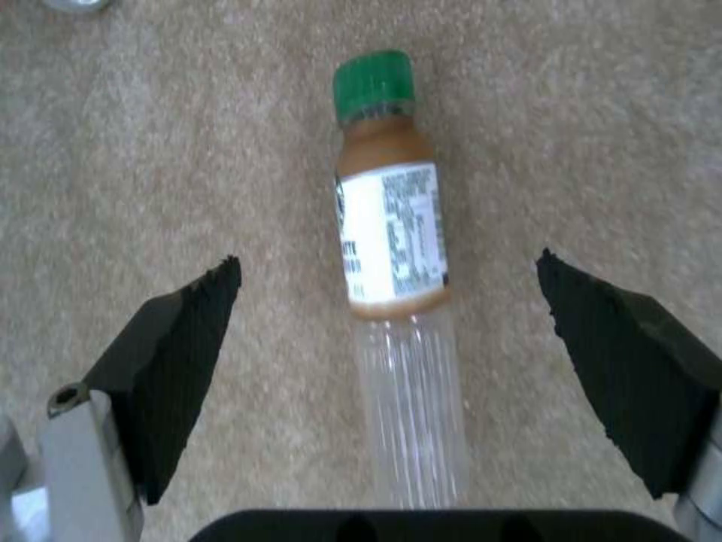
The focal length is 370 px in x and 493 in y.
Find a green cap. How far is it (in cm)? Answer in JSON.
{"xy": [377, 77], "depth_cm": 18.3}
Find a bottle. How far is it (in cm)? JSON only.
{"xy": [387, 185], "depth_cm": 18.0}
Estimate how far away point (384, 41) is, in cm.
21.2
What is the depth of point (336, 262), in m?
0.228
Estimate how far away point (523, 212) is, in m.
0.206
